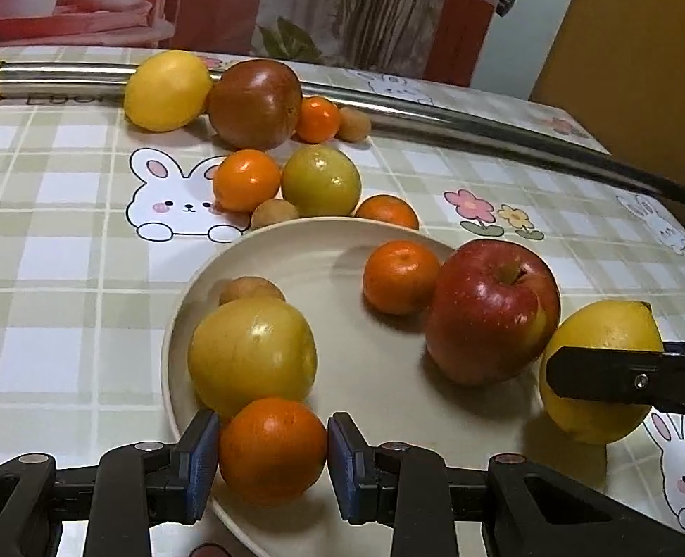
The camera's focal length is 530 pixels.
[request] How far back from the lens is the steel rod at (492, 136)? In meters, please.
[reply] Somewhere near 0.451 meters.
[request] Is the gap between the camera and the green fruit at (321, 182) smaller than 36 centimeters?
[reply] Yes.
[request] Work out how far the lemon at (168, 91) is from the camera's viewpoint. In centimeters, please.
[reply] 30.6 centimeters from the camera.
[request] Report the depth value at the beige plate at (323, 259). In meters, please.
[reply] I'd say 0.263 meters.
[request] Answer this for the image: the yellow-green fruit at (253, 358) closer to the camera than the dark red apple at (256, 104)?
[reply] Yes.
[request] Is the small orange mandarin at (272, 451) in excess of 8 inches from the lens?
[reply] No.
